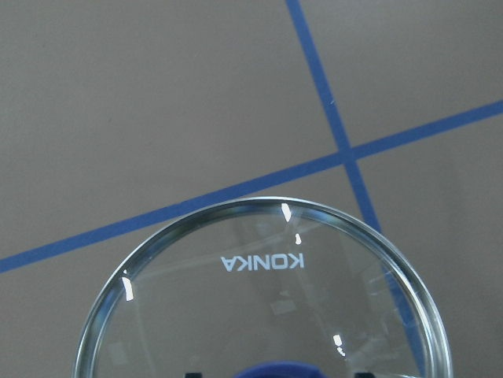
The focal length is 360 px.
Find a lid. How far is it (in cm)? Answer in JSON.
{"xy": [268, 287], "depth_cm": 21.6}
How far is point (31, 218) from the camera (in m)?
0.278
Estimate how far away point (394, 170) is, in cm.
27.7
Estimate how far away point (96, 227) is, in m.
0.277
